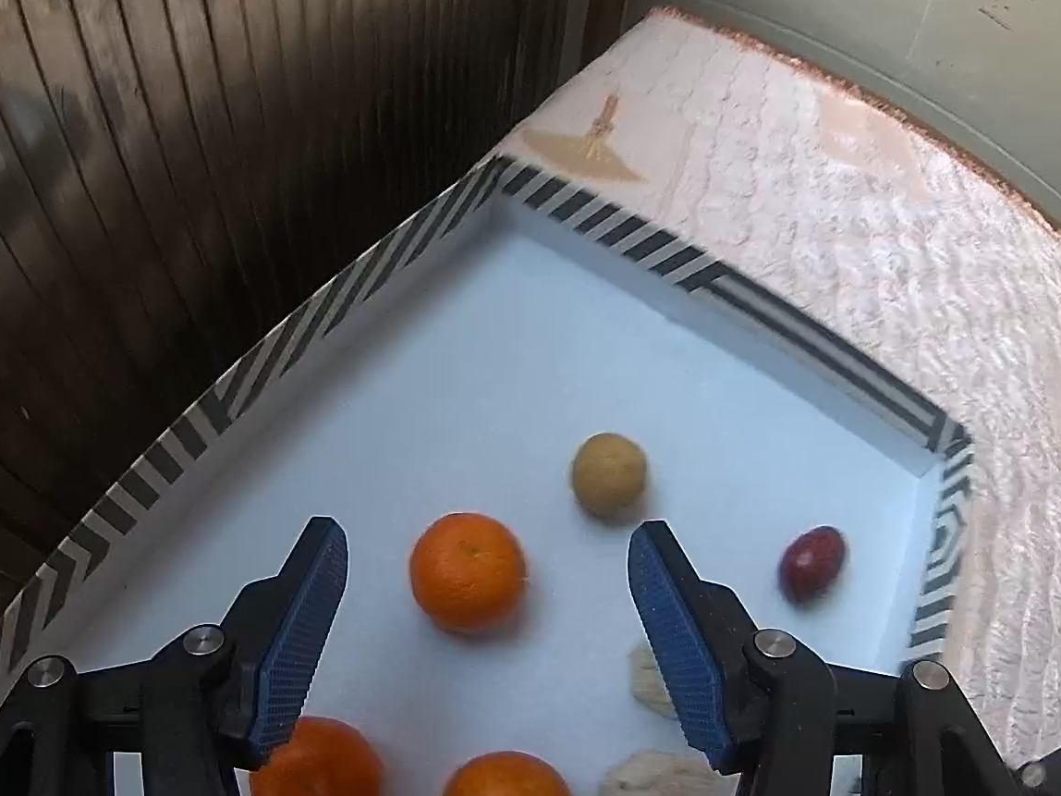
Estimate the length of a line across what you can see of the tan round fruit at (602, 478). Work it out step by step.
Real size: about 2.4 cm
Edges: (569, 478), (649, 478)
Apparent size = 649 - 569 = 80 px
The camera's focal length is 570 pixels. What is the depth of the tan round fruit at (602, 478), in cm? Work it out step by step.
Distance = focal length * real size / apparent size = 570 * 2.4 / 80 = 17.1 cm
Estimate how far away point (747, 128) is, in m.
0.332
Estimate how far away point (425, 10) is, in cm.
35.4
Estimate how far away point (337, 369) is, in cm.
19.7
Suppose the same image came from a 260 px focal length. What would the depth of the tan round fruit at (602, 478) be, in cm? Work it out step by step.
Distance = focal length * real size / apparent size = 260 * 2.4 / 80 = 7.8 cm
